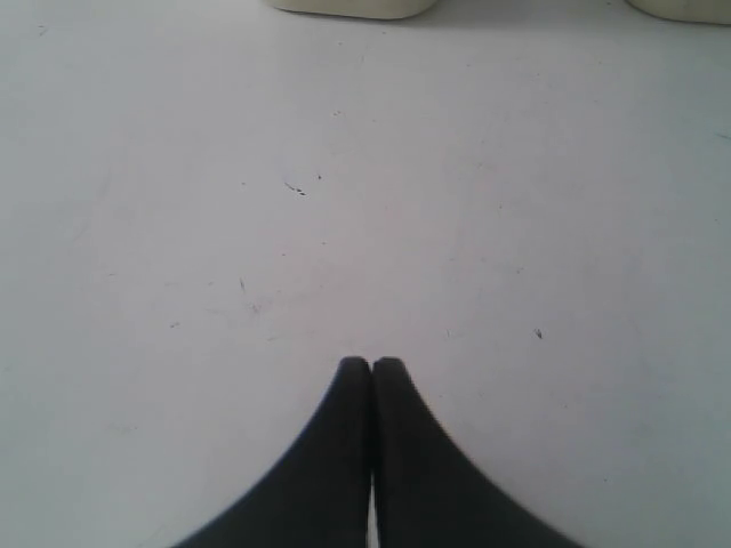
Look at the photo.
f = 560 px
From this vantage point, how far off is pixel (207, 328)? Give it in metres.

That's 0.253 metres.

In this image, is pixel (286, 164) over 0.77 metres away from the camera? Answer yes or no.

no

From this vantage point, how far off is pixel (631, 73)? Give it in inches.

Roughly 15.9 inches.

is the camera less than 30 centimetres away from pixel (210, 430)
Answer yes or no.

yes

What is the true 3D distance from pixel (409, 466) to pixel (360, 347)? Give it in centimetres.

About 17.1 centimetres apart.

